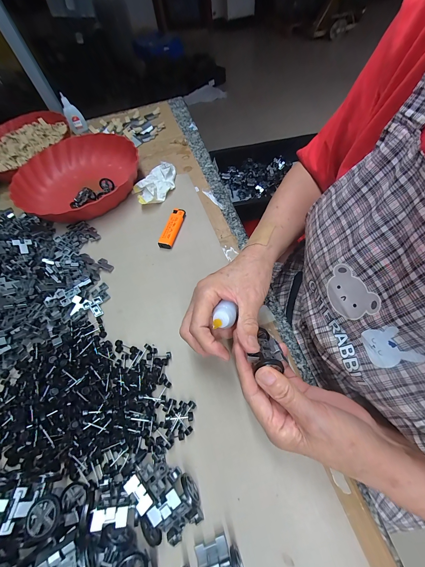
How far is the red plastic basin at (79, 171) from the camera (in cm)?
47.0
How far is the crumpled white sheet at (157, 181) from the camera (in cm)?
45.4
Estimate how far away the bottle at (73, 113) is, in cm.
63.7
